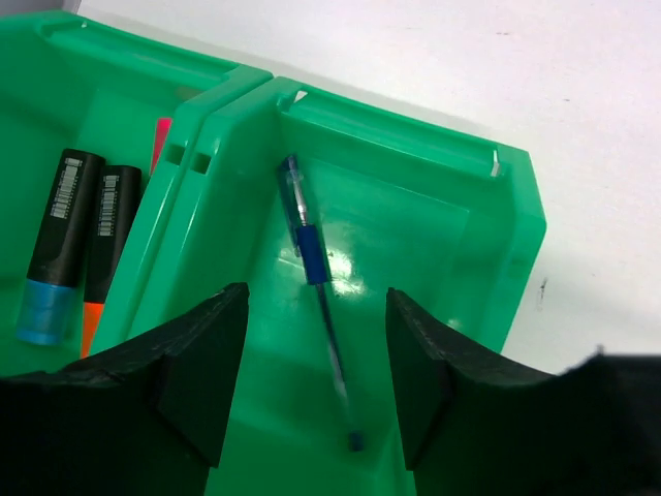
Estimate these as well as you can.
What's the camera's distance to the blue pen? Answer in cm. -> 20.5
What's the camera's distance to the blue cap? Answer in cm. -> 20.9
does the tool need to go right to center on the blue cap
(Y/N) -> N
